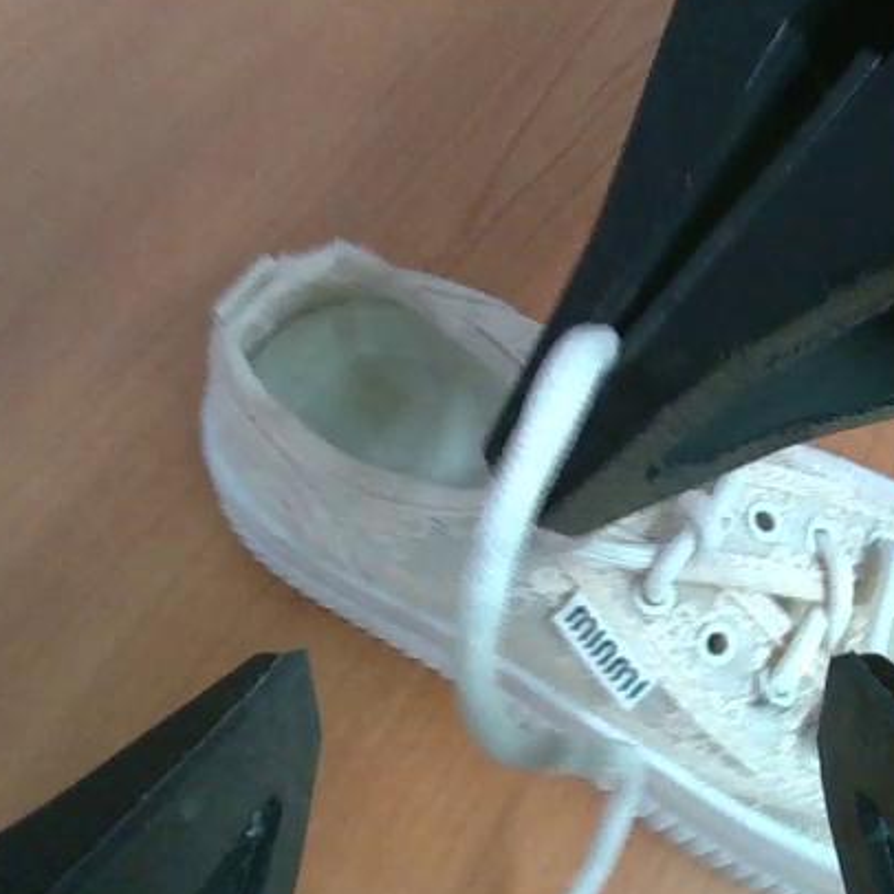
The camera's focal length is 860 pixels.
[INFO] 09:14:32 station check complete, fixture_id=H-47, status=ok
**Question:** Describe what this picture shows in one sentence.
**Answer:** Black gripper fingers hold the end of a white lace above a small off-white shoe on a brown wood-grain surface.

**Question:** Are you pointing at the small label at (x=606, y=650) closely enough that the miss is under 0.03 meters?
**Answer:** No

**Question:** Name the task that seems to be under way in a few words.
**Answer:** Lacing or tying a shoe

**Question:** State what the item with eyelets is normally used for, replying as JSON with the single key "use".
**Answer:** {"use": "worn on the foot to cover and protect it"}

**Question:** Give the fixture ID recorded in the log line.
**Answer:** H-47

